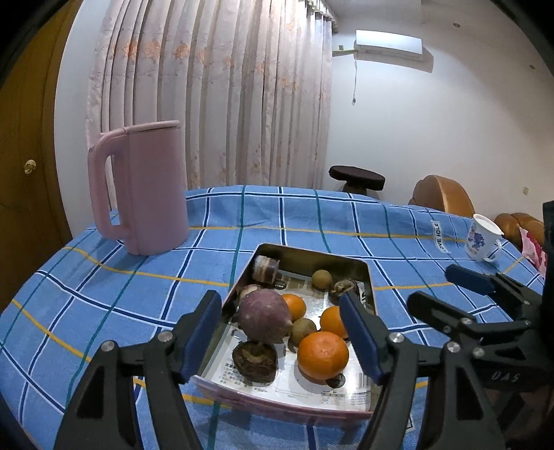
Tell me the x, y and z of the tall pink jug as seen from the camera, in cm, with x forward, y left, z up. (24.6, 19.0, 12.4)
